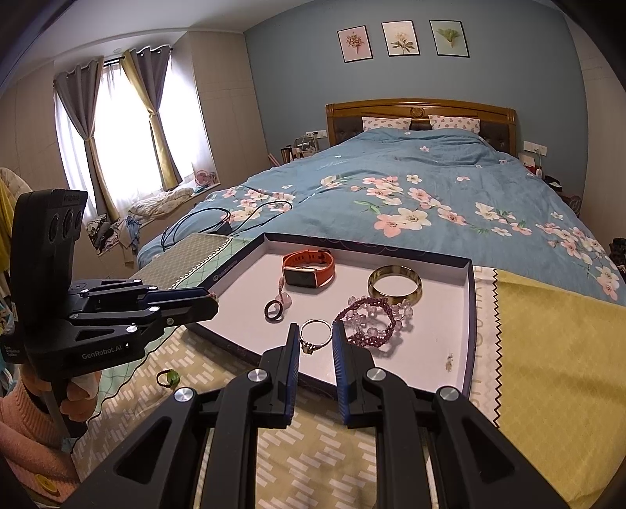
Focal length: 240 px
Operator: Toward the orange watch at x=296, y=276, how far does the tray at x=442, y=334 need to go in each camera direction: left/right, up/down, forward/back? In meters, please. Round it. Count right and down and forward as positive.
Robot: [-0.14, -0.05, 0.08]
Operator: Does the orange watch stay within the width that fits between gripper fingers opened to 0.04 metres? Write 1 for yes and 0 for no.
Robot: 0
